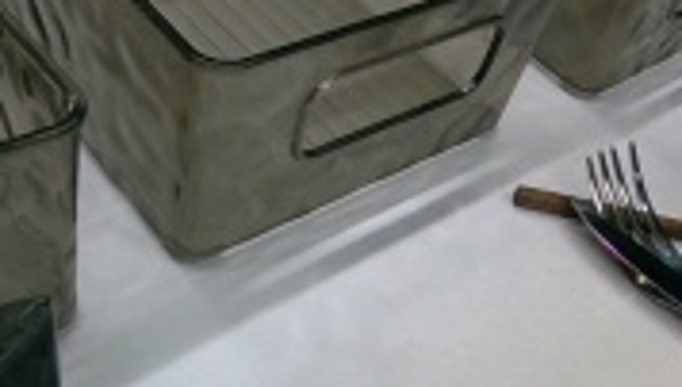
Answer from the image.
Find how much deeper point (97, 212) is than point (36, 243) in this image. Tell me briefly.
Seen from the camera, point (97, 212) lies further off than point (36, 243) by about 6.8 cm.
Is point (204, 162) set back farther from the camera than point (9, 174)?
Yes.
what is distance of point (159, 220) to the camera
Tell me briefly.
The z-distance from the camera to point (159, 220) is 25.0 cm.
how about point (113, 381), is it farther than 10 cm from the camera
Yes.
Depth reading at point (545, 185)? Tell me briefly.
The camera sees point (545, 185) at a depth of 31.7 cm.
